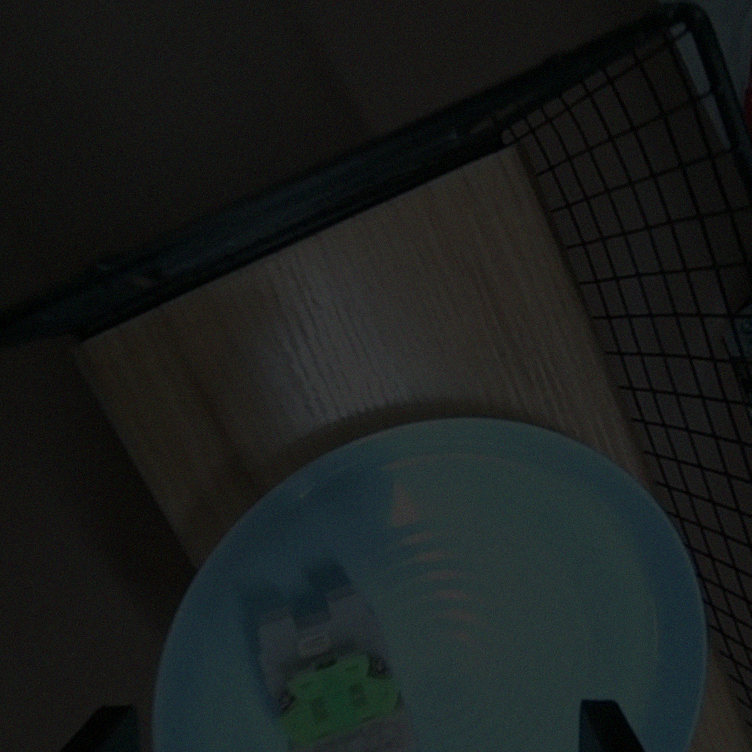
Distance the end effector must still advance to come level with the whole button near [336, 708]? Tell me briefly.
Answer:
About 5.7 cm along the axis.
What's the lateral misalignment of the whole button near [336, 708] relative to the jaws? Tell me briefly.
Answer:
Something like 1.2 cm left.
